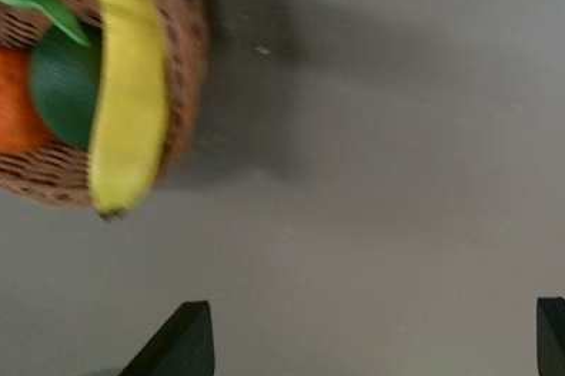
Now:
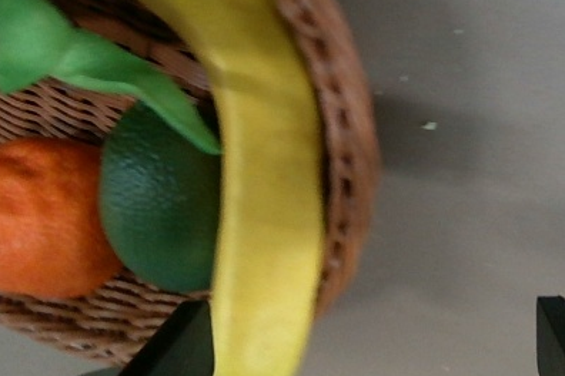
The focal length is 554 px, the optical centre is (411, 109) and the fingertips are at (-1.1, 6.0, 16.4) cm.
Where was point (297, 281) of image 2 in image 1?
[147, 132]
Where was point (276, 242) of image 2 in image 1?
[133, 108]
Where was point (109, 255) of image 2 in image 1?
[39, 124]
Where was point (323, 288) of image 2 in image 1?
[170, 145]
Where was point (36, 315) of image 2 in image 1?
out of view
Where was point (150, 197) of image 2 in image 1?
[62, 81]
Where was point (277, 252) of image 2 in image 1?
[134, 114]
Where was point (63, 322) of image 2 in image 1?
[11, 174]
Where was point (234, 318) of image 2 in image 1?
[104, 150]
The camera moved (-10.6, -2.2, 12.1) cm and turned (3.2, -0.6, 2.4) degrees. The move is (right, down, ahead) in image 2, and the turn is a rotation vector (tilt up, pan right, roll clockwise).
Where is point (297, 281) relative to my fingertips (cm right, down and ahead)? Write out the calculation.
Match in image 1: (147, 132)
Lens distortion: small
Corrected for the turn = (147, 132) rotated by (-3.2, 0.6, -2.4) degrees = (155, 174)
Parallax in x = 155 - 297 = -142 px
Pixels from centre = 155 - 411 = -256 px
Depth = (focal length * move right - pixels from centre * move ahead) / parallax = (554 * (-10.6) - (-256) * 12.1) / (-142) = (-5872.4 - (-3097.6)) / (-142) = -2774.8 / (-142) = 19.5 cm
Right of the camera = (x - centre x) * depth / focal length = (297 - 411) * 19.5 / 554 = -4.0 cm
Down from the camera = (y - centre y) * depth / focal length = (281 - 109) * 19.5 / 554 = 6.1 cm
From the fingertips = (right, down, depth) - fingertips = (-4.0, 6.1, 19.5) - (-1.1, 6.0, 16.4) = (-2.9, 0.1, 3.1) cm
Between the fingers? no
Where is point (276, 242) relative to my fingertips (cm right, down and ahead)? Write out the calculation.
Match in image 1: (133, 108)
Lens distortion: small
Corrected for the turn = (133, 108) rotated by (-3.2, 0.6, -2.4) degrees = (141, 150)
Parallax in x = 141 - 276 = -135 px
Pixels from centre = 141 - 411 = -270 px
Depth = (focal length * move right - pixels from centre * move ahead) / parallax = (554 * (-10.6) - (-270) * 12.1) / (-135) = (-5872.4 - (-3267)) / (-135) = -2605.4 / (-135) = 19.3 cm
Right of the camera = (x - centre x) * depth / focal length = (276 - 411) * 19.3 / 554 = -4.7 cm
Down from the camera = (y - centre y) * depth / focal length = (242 - 109) * 19.3 / 554 = 4.6 cm
From the fingertips = (right, down, depth) - fingertips = (-4.7, 4.6, 19.3) - (-1.1, 6.0, 16.4) = (-3.6, -1.4, 2.9) cm
Between the fingers? no
